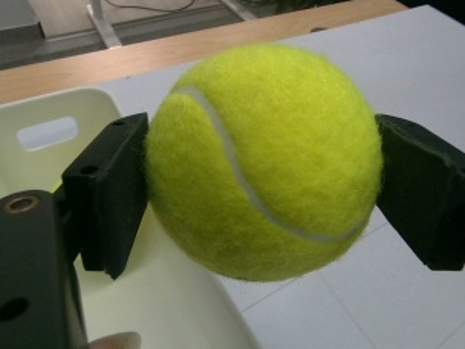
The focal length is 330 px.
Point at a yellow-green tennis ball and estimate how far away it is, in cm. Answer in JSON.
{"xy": [263, 156], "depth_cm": 7.8}
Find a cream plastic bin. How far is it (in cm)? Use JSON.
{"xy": [191, 306], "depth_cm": 22.4}
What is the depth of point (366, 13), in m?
0.641
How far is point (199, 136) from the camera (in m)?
0.082
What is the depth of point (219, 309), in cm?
17.0
